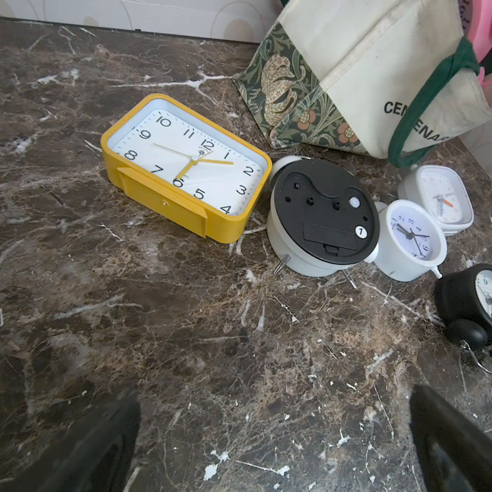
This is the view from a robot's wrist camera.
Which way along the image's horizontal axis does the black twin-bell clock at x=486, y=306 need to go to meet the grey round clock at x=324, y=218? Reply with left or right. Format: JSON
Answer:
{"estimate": "left"}
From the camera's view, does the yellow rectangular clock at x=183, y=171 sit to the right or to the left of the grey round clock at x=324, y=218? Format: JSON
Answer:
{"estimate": "left"}
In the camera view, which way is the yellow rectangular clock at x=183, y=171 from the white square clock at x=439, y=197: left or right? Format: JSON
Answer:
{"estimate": "left"}
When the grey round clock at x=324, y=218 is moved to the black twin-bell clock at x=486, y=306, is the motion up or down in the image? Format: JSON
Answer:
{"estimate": "down"}
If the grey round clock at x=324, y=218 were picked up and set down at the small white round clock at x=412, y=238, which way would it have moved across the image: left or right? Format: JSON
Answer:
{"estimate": "right"}
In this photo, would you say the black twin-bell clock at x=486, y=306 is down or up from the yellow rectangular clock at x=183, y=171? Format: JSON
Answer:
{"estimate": "down"}
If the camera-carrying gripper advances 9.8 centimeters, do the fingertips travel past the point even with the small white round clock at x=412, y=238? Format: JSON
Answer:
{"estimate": false}
